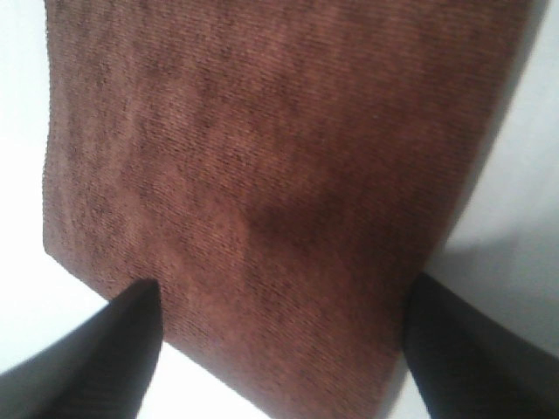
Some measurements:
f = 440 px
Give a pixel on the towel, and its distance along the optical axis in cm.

[263, 157], 13 cm

